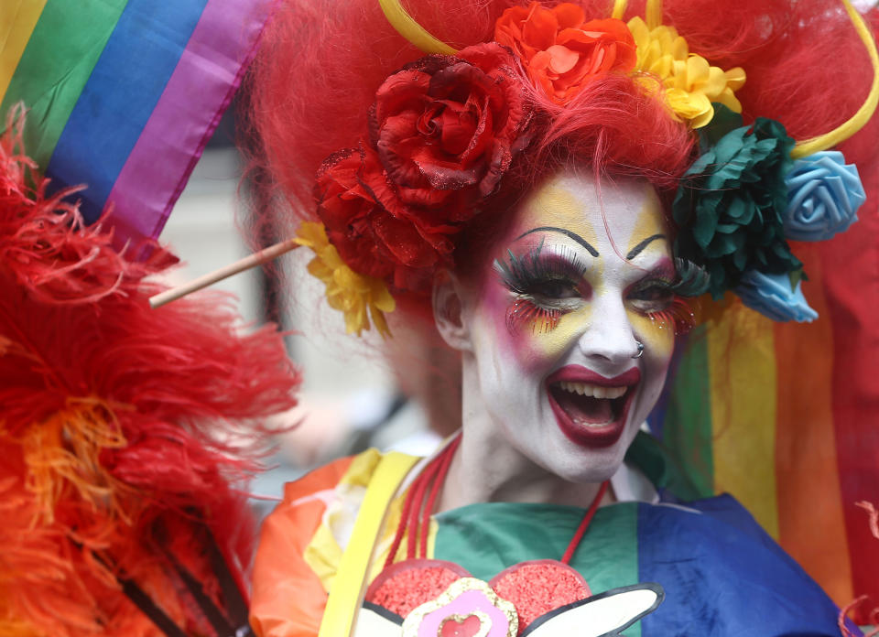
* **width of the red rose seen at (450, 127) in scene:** 11.4 centimeters
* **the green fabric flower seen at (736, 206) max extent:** 12.1 centimeters
